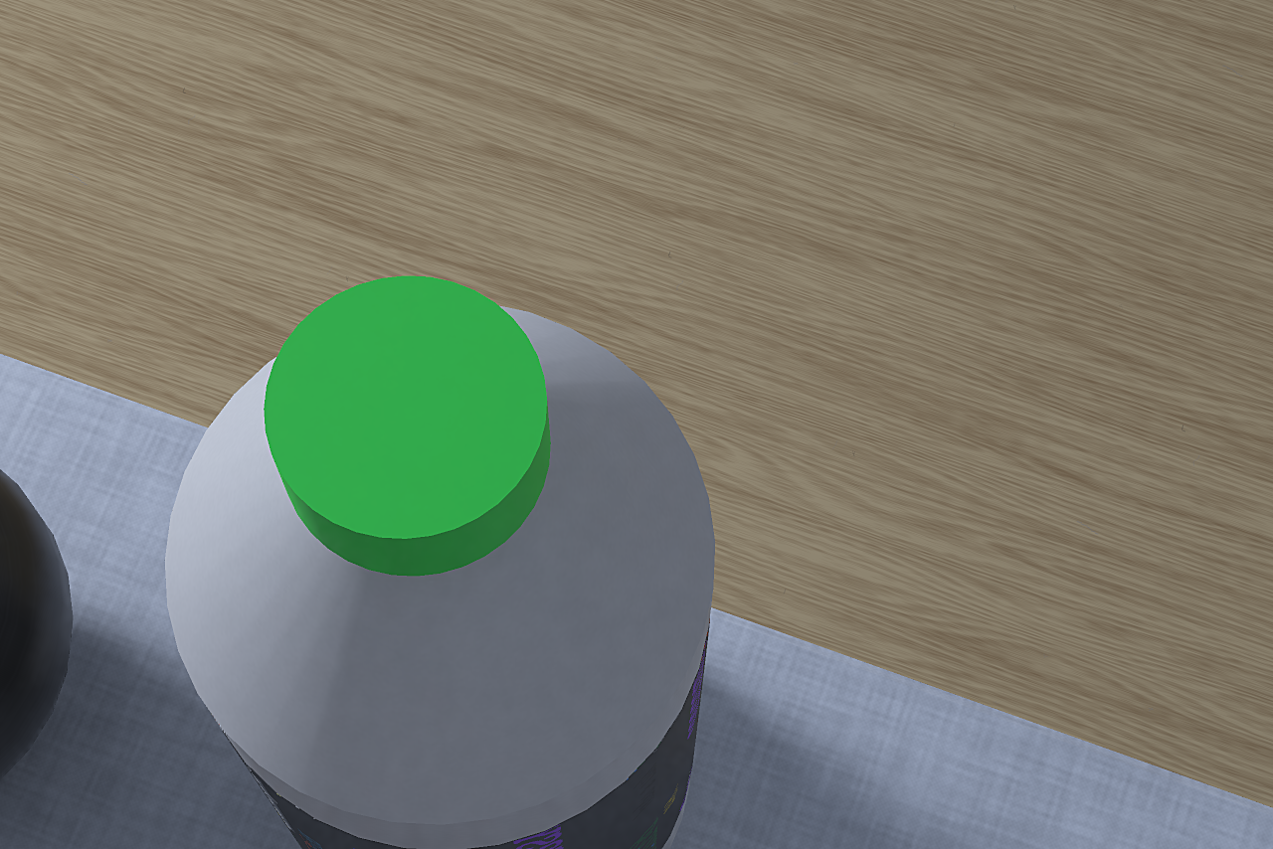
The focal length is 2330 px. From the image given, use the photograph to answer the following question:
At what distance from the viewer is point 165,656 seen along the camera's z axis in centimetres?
40.7

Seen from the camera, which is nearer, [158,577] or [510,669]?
[510,669]

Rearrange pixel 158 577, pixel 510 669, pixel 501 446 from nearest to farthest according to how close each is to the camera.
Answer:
pixel 501 446 → pixel 510 669 → pixel 158 577

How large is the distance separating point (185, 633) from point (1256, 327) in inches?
44.17

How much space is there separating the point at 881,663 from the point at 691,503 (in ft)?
3.214

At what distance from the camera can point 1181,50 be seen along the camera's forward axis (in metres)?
1.394

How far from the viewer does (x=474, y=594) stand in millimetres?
262

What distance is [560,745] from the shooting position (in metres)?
0.279

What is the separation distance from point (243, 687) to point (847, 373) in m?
1.052

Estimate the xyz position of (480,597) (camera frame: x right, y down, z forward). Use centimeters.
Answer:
(-1.8, 2.0, 26.2)

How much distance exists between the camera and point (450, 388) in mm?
247

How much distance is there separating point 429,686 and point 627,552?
0.029 metres

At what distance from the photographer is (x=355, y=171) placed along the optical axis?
1.362m

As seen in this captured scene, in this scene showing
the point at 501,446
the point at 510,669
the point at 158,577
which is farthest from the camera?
the point at 158,577

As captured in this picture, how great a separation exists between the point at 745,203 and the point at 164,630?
972mm

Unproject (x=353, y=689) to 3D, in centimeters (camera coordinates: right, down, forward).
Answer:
(-3.3, 3.1, 27.0)

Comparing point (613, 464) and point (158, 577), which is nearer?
point (613, 464)

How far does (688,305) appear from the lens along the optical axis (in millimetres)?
1332

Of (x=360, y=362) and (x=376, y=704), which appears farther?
(x=376, y=704)

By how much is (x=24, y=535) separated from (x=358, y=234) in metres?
0.991

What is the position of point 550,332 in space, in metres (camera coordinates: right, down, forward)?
(-0.011, -0.012, 0.298)

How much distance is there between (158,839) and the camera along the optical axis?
39.6cm

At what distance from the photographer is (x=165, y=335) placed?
132.4cm
